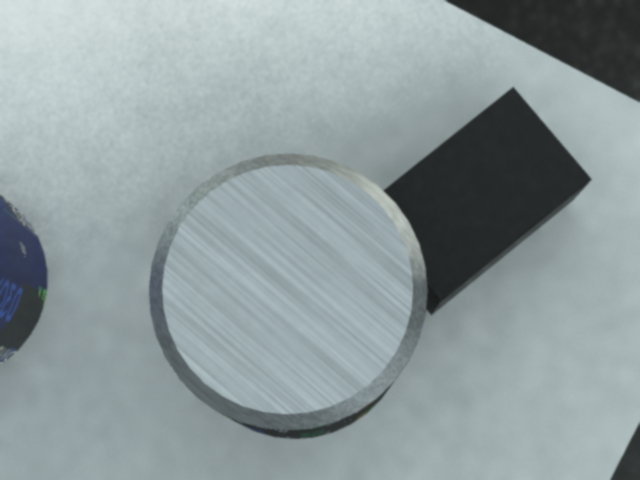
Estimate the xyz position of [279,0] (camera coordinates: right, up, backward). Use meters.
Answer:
(-0.014, 0.083, -0.526)

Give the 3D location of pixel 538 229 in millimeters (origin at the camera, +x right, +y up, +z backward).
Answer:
(74, 4, -513)

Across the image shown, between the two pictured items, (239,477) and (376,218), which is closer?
(376,218)

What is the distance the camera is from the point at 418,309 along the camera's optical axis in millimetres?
401

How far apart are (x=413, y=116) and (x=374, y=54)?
26mm

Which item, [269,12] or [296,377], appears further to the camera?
[269,12]

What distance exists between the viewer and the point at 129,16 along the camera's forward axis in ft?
1.72

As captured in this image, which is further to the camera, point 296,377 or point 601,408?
point 601,408

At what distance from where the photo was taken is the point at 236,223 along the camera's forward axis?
40.3 cm

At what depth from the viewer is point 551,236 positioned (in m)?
0.51

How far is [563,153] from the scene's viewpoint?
477mm

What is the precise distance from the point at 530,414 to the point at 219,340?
0.15 m

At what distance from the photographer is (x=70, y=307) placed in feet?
1.67

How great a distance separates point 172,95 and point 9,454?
0.434 ft

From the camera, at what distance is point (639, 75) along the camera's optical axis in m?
0.69

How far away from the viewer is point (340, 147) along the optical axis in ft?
1.70

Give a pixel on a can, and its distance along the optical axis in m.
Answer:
[288,294], 0.400 m

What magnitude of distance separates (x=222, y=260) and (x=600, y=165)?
0.558ft
